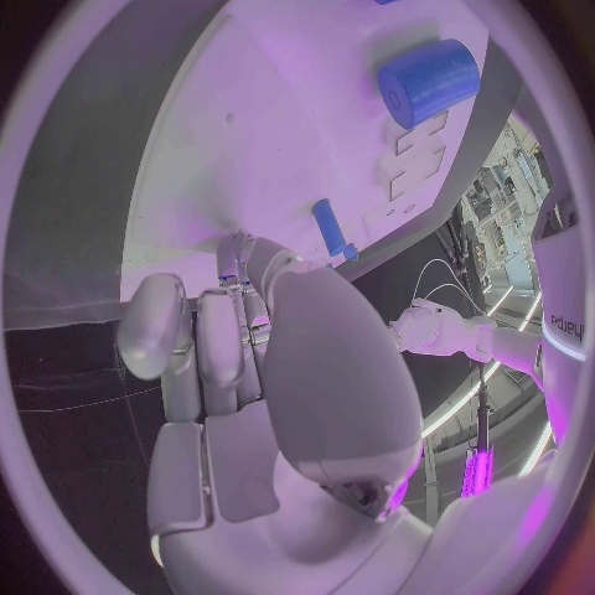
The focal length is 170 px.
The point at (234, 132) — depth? The depth at the point at (234, 132) is 7.0 cm.
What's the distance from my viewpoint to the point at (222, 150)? The camera sees the point at (222, 150) at a depth of 7.6 cm.
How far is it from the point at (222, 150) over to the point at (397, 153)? The vector from the point at (222, 150) to the point at (397, 153) has a length of 13.2 cm.
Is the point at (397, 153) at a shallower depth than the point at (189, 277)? yes
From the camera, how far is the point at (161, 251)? Looking through the camera, the point at (161, 251) is about 11.8 cm away.
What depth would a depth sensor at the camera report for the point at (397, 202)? Looking through the camera, the point at (397, 202) is about 19.3 cm away.
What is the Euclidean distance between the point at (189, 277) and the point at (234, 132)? The distance separating the point at (189, 277) and the point at (234, 132) is roughly 14.8 cm.
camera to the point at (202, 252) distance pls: Relative to the camera, the point at (202, 252) sits at a depth of 14.8 cm.
